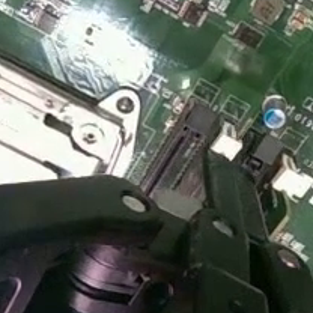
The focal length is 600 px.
Which is closer: the spot at pixel (129, 43), the spot at pixel (21, 261)? Tell me briefly.

The spot at pixel (21, 261) is in front.

I need the actual distance from the spot at pixel (129, 43) to the spot at pixel (235, 188), not the on-screen one. Give it in cm. Tell me briefly.

Estimated: 5.3 cm.

How far from the camera would you say the spot at pixel (230, 175) is, in cm? Tell me briefly.

Close to 15.8 cm.

Given the spot at pixel (235, 188) and the spot at pixel (110, 146), return the one farther from the camera. Tell me briefly.

The spot at pixel (110, 146) is further away.

Depth to the spot at pixel (125, 8), please. Give it in cm. Tell me briefly.

Close to 16.9 cm.

